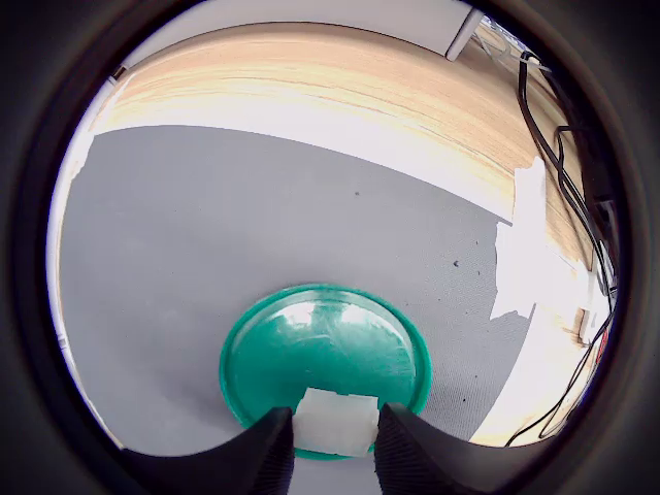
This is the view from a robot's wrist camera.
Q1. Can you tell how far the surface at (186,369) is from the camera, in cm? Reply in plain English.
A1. In camera coordinates, the surface at (186,369) has a depth of 10.9 centimetres.

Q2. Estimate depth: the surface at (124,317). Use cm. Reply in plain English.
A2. In this image, the depth of the surface at (124,317) is roughly 11.0 centimetres.

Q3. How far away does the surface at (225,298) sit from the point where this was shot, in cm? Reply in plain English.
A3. The surface at (225,298) sits 10.9 centimetres from the camera.

